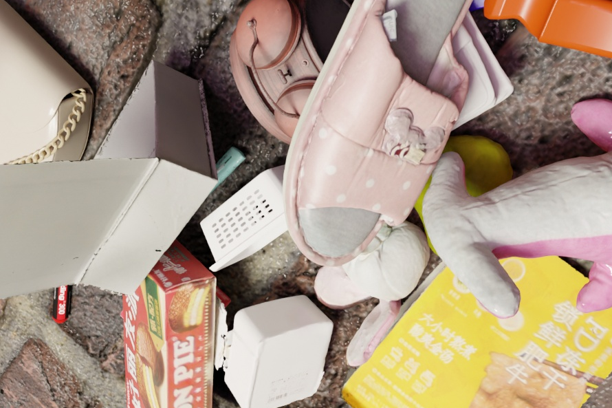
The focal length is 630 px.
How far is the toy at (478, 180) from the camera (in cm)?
53.0
